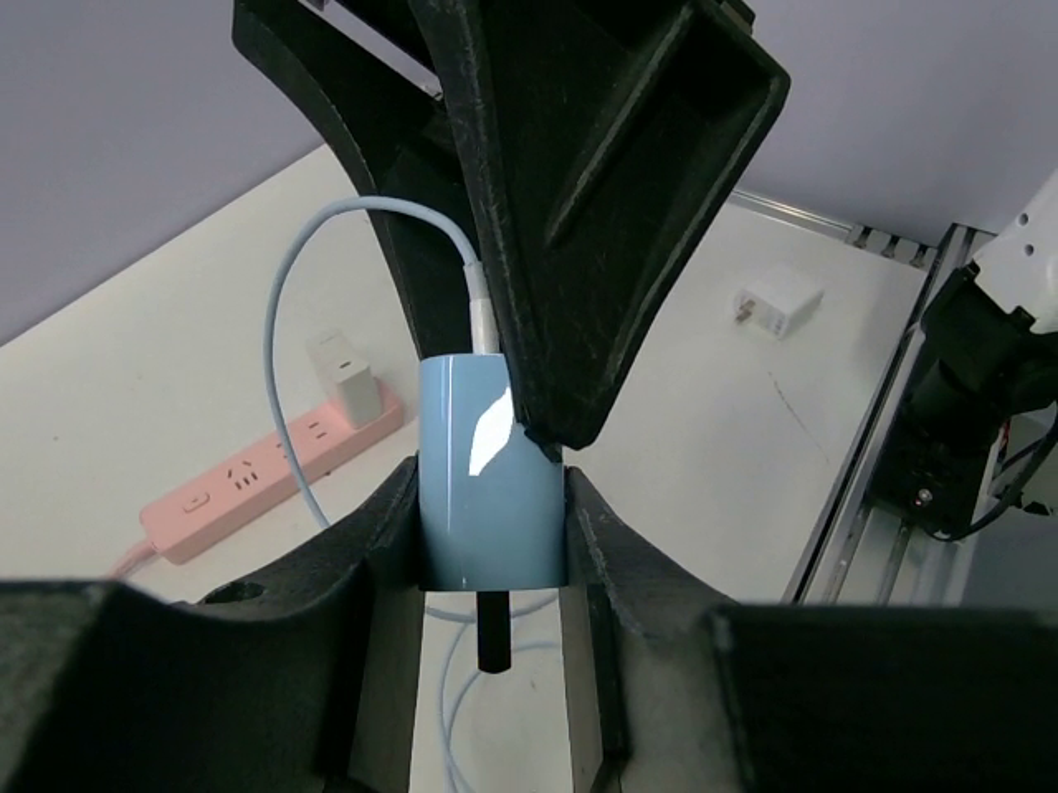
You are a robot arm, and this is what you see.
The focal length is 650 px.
Before I pick it up, is the white adapter near <777, 304> wider than 10 cm? Yes or no?
Answer:
no
So which is further, the white adapter near <777, 304> or the pink power strip?
Answer:
the white adapter
